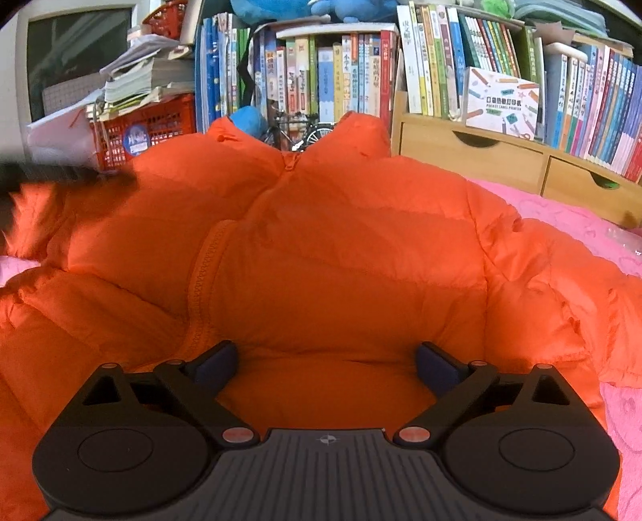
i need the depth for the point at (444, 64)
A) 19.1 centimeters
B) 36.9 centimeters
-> B) 36.9 centimeters
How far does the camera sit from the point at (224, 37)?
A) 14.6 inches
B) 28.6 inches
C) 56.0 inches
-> A) 14.6 inches
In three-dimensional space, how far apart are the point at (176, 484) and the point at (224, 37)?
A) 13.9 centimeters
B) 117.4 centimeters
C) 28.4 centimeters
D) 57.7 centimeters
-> D) 57.7 centimeters
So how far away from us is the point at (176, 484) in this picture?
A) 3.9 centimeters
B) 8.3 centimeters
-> A) 3.9 centimeters
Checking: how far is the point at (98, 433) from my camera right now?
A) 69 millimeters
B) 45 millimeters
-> B) 45 millimeters
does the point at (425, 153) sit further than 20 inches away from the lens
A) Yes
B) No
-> B) No
